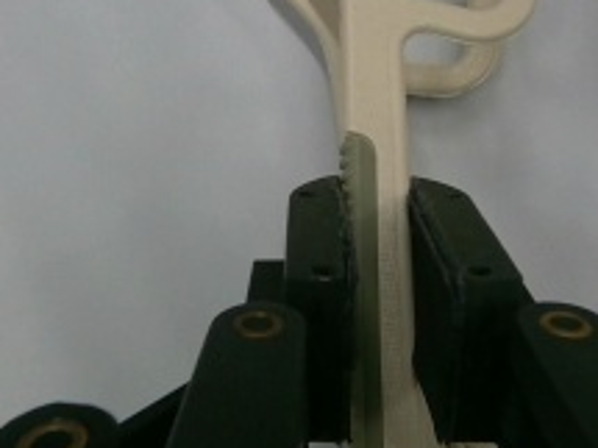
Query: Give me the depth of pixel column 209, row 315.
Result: ~132mm.
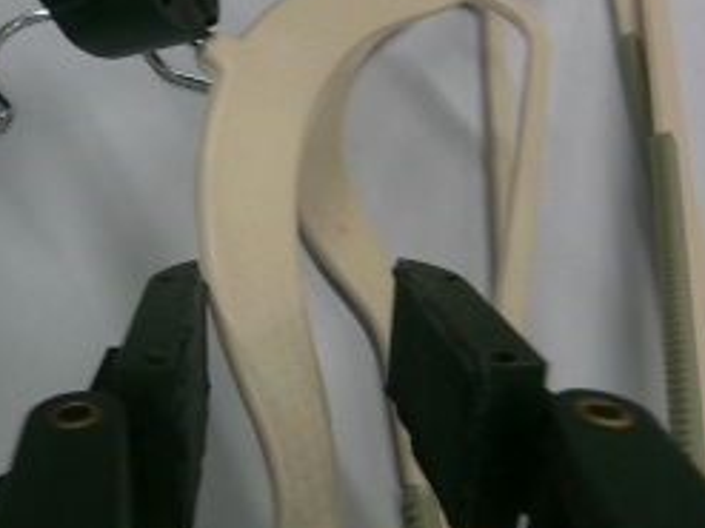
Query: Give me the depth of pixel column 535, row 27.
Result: ~237mm.
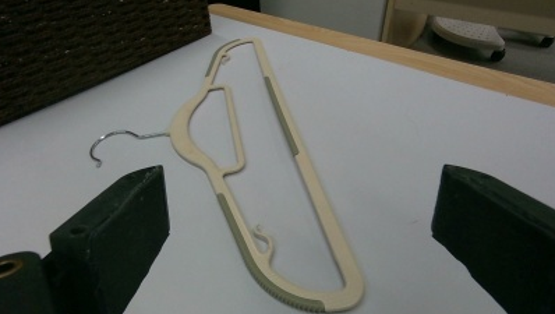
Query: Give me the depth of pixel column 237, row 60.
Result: ~432mm.
